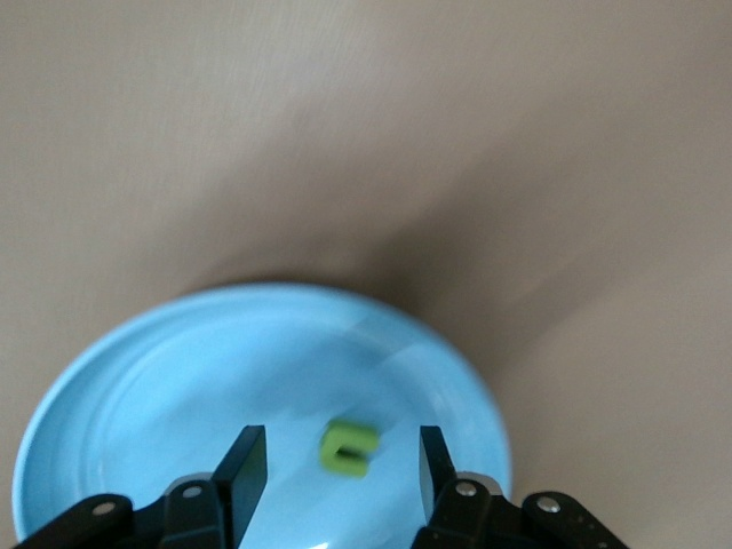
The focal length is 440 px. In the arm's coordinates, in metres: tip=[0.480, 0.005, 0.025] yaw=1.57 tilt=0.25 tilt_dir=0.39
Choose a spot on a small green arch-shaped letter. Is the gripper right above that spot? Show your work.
Small green arch-shaped letter: pixel (345, 446)
Going straight down, the gripper lands at: (338, 402)
Offset right in the picture: about 0.002 m
Offset up in the picture: about -0.021 m
Picture right, in the arm's axes = (cos(yaw), sin(yaw)) = (cos(1.57), sin(1.57)) = (0.001, 1.000)
Picture up, in the arm's axes = (-sin(yaw), cos(yaw)) = (-1.000, 0.001)
Move = offset right * picture right + offset up * picture up = 0.002 * (0.001, 1.000) + (-0.021) * (-1.000, 0.001) = (0.021, 0.002) m
Goal = tip + move = (0.480, 0.005) + (0.021, 0.002) = (0.501, 0.007) m
Distance to move = sqrt(0.021^2 + 0.002^2) = 0.021 m
Lined up (within 0.02 m)? 0.021 >= 0.02, so no
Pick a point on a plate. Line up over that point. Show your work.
Plate: pixel (137, 379)
Going straight down, the gripper lands at: (338, 402)
Offset right in the picture: about -0.080 m
Offset up in the picture: about 0.019 m
Picture right, in the arm's axes = (cos(yaw), sin(yaw)) = (cos(1.57), sin(1.57)) = (0.001, 1.000)
Picture up, in the arm's axes = (-sin(yaw), cos(yaw)) = (-1.000, 0.001)
Move = offset right * picture right + offset up * picture up = -0.080 * (0.001, 1.000) + 0.019 * (-1.000, 0.001) = (-0.019, -0.080) m
Goal = tip + move = (0.480, 0.005) + (-0.019, -0.080) = (0.461, -0.075) m
Distance to move = sqrt((-0.019)^2 + (-0.080)^2) = 0.082 m
Lined up before the move (within 0.02 m)? 0.082 >= 0.02, so no
